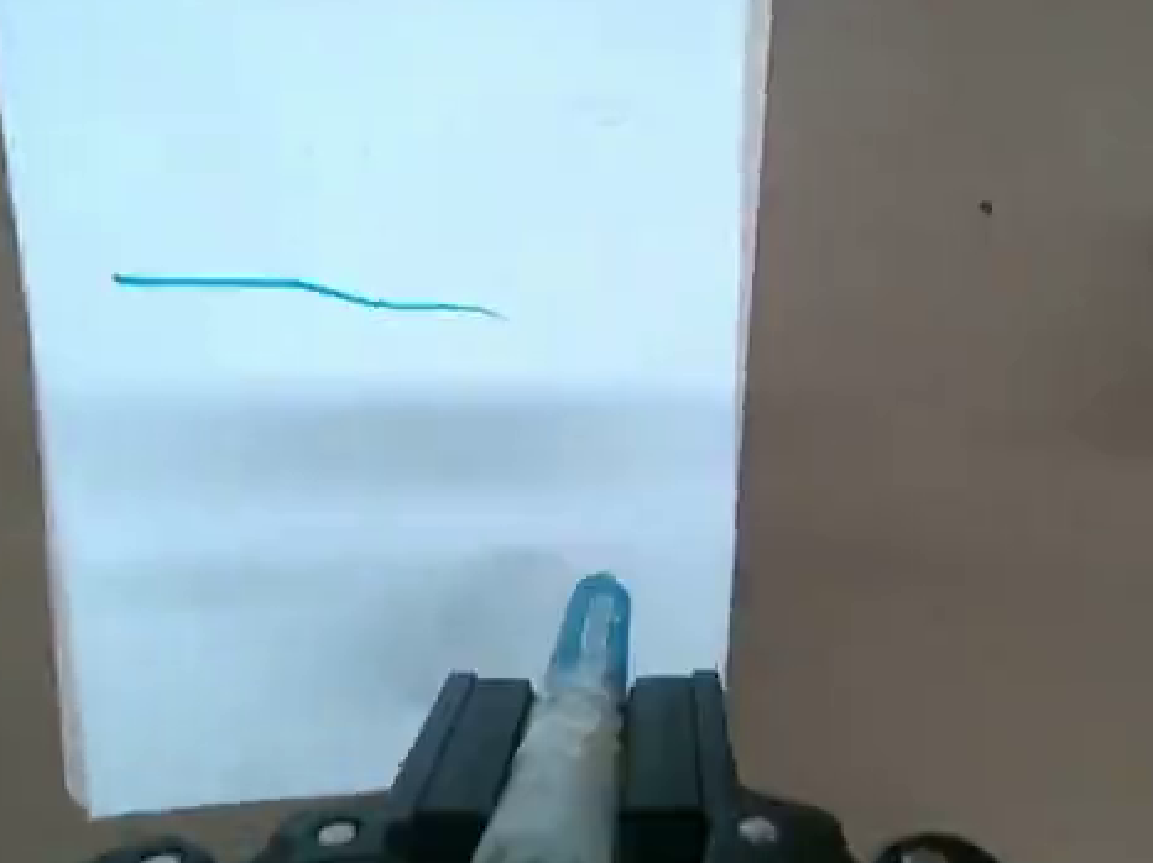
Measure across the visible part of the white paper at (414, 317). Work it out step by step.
Actual size ≈ 22.0 cm
Edge pixels: (28, 317), (748, 317)
Size in the image = 748 - 28 = 720 px
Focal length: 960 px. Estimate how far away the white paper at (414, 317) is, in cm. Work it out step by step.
Depth = focal length · actual size / size in the image = 960 · 22.0 / 720 = 29.3 cm
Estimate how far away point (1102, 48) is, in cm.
32.6
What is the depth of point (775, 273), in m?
0.321
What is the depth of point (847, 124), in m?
0.315
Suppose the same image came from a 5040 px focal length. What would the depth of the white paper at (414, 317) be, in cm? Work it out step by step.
Depth = focal length · actual size / size in the image = 5040 · 22.0 / 720 = 154.0 cm
